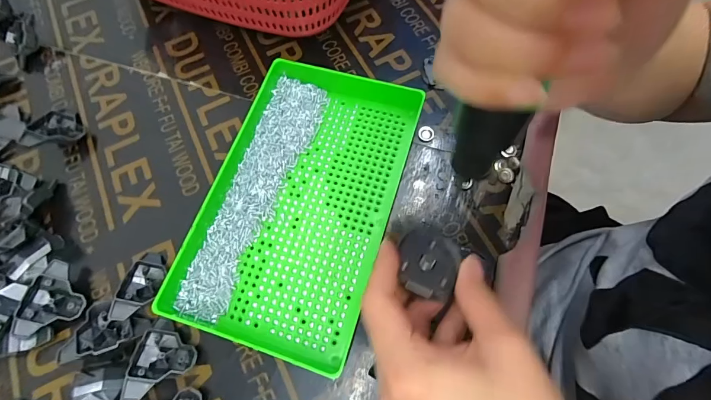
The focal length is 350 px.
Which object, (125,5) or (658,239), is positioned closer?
(658,239)

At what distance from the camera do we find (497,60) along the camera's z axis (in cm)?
12.2

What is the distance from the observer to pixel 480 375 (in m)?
0.17

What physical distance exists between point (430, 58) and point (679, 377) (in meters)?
0.32

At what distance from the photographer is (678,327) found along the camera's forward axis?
7.74 inches

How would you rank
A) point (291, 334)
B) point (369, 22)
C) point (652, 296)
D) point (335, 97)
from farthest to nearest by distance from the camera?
point (369, 22)
point (335, 97)
point (291, 334)
point (652, 296)

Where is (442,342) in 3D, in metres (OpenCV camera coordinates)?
(0.054, 0.088, 0.218)

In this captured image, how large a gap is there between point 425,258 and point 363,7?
31.6 centimetres

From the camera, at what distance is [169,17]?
16.09 inches

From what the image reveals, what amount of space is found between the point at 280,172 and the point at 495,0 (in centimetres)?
23.7

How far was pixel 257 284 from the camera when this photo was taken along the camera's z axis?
288mm

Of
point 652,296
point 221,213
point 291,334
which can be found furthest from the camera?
point 221,213

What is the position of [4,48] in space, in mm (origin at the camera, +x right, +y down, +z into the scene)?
(-406, -176, 407)

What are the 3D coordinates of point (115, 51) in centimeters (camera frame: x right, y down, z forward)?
(-27.1, -16.8, 39.8)

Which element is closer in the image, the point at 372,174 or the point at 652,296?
the point at 652,296

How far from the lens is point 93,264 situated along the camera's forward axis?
1.037 ft

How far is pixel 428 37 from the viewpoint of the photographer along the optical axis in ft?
1.26

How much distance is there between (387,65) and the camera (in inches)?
14.89

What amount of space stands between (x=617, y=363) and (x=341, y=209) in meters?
0.22

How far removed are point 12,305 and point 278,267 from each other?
0.21m

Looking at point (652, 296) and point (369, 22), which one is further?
point (369, 22)

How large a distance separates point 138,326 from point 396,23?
0.39 metres

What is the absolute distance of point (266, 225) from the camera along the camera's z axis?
30.5 cm
